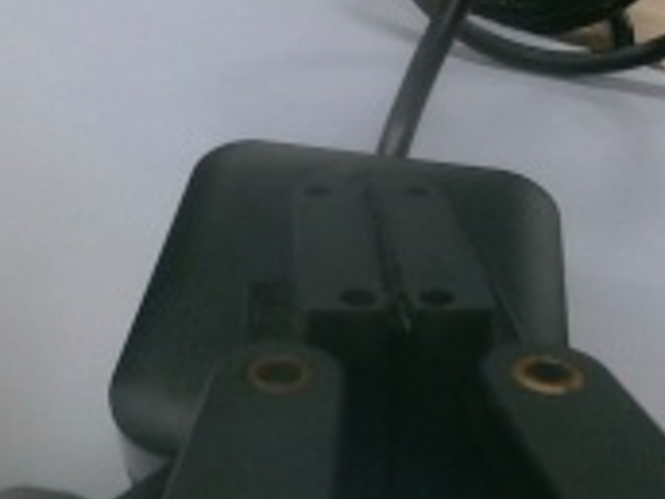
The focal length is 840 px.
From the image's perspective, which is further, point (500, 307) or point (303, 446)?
point (500, 307)

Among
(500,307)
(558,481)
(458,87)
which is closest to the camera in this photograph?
(558,481)

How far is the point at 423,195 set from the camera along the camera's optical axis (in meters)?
0.108

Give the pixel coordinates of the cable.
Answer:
(427, 48)

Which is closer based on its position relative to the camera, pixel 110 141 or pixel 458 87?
pixel 110 141

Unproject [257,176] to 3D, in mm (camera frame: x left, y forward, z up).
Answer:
(12, 131, 12)

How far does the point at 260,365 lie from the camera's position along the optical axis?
3.00 inches

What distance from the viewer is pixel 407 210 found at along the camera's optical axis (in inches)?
4.01

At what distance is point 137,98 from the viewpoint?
239mm

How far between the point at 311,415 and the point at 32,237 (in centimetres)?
15.1

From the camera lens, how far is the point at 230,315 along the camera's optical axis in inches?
3.88

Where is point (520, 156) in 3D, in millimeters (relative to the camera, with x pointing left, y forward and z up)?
(-50, 227, 25)

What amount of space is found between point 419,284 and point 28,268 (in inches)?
5.31

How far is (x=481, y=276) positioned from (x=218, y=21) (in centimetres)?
20.2

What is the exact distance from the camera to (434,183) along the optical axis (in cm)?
11.6

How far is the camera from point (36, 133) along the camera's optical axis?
0.227 meters

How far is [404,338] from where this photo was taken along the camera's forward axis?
0.082 meters
